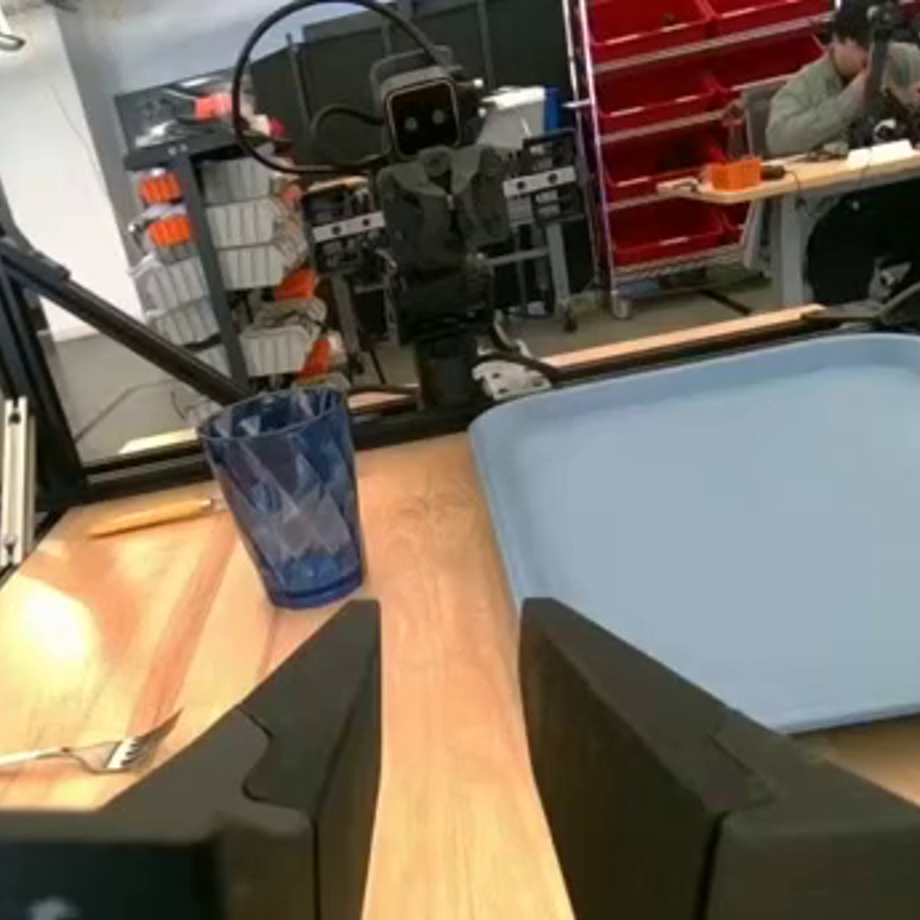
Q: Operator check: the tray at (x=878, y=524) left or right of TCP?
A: Right
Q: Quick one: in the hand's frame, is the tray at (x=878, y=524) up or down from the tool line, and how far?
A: Down: 123 mm
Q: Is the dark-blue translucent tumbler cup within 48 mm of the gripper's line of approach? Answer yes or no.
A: No
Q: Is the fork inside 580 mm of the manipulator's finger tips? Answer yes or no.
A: Yes
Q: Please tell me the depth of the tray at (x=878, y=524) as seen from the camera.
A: 450 mm
